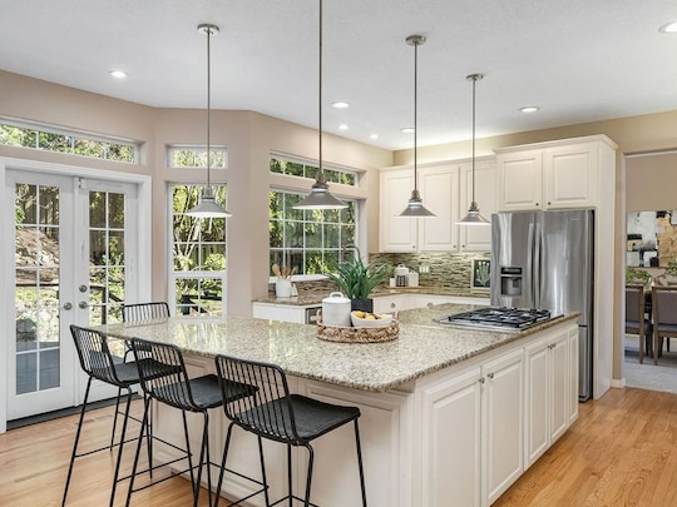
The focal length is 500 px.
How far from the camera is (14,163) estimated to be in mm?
3787

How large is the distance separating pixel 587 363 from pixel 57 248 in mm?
4786

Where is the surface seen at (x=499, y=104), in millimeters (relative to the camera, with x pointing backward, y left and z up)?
(-4554, -1468, 1359)

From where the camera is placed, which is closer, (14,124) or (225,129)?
(14,124)

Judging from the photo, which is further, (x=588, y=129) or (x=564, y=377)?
(x=588, y=129)

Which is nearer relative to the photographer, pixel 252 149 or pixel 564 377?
pixel 564 377

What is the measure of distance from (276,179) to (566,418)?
11.0 ft

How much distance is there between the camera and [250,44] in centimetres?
324

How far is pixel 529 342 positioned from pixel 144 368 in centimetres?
216

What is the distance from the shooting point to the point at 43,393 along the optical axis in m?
4.06

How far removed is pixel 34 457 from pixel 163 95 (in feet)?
9.62

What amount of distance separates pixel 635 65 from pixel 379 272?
246cm

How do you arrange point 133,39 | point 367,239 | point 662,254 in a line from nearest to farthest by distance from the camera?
point 133,39
point 367,239
point 662,254

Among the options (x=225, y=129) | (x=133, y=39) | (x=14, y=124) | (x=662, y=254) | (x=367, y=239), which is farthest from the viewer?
(x=662, y=254)

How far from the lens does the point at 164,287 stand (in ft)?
15.4

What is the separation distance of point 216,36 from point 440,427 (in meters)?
2.61

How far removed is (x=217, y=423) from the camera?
8.78ft

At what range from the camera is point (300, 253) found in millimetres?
5548

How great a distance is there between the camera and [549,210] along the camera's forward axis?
4.81 meters

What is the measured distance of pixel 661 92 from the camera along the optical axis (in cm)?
416

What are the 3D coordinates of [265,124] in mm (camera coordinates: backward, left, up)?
(-4923, 722, 1270)

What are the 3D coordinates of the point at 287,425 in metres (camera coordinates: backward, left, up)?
(-1.95, 0.20, -0.67)

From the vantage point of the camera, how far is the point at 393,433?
78.5 inches
